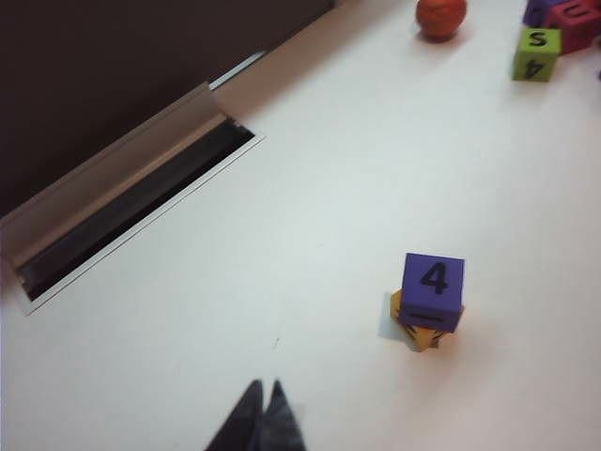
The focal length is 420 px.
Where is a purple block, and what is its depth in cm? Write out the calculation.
Location: (433, 279)
Edge pixels: (428, 327), (436, 256)
Apparent size = √((436 - 428)² + (327 - 256)²) = 71 px
Real size ≈ 6.5 cm
Depth = focal length · real size / apparent size = 420 · 6.5 / 71 = 38.5 cm
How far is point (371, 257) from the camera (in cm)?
50.6
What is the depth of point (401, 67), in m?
0.685
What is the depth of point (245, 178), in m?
0.607
